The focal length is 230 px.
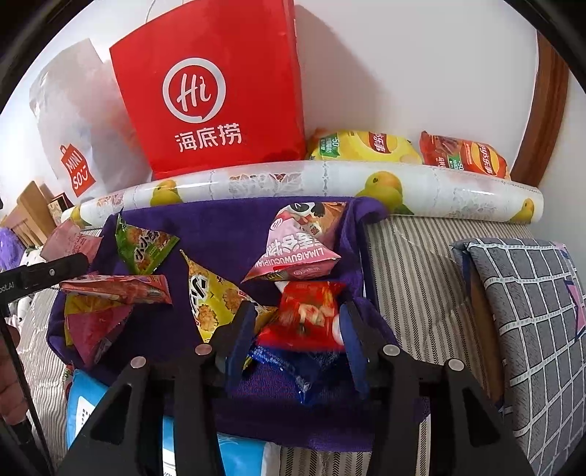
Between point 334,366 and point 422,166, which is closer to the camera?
point 334,366

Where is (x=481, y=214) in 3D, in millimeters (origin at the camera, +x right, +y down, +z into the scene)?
(231, -44, 212)

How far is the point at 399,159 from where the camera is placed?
0.264 m

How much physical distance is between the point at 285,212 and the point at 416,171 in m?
0.151

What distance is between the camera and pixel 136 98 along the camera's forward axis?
0.180 metres

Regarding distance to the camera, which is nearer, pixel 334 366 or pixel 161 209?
pixel 334 366

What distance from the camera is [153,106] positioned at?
19.4cm

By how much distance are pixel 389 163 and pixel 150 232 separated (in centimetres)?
27.2

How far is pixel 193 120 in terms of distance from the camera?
0.215 metres

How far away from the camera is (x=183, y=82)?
17.5 cm

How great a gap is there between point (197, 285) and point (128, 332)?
0.409 feet

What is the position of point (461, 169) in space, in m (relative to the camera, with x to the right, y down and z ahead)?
(0.244, -0.120, 0.258)

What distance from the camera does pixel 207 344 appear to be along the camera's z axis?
0.253 ft

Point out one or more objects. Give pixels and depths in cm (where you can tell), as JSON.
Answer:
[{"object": "panda", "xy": [300, 245], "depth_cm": 15.2}, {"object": "dark blue wrapper", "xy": [293, 366], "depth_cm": 12.4}, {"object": "red Haidilao paper bag", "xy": [212, 88], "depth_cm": 18.4}, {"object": "red snack packet", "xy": [307, 318], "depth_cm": 13.7}, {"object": "grey checked cushion", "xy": [527, 315]}, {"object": "purple towel", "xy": [219, 234], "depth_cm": 23.5}]

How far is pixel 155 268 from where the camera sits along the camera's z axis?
0.208 meters

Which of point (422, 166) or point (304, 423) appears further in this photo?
point (422, 166)

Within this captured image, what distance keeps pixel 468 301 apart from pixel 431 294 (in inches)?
1.70

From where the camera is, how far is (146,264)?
7.90 inches
